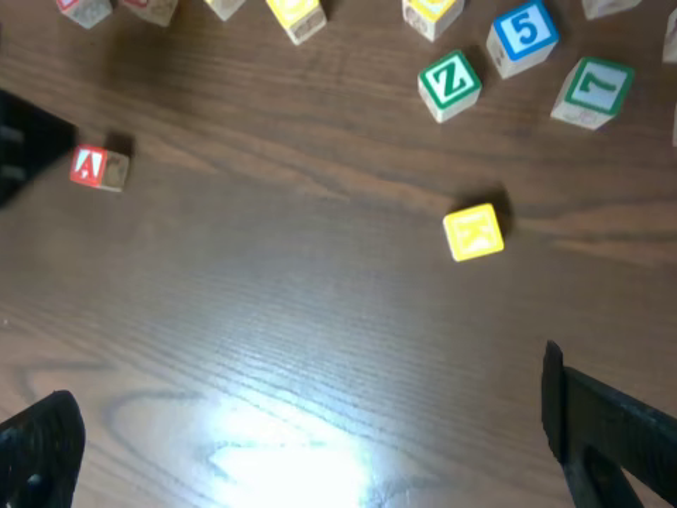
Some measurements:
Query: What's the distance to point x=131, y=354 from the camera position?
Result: 37.5 cm.
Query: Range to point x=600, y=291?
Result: 31.3 cm.
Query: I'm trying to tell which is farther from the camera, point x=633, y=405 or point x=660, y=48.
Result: Point x=660, y=48.
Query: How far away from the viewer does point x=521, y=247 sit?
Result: 32.1 cm.
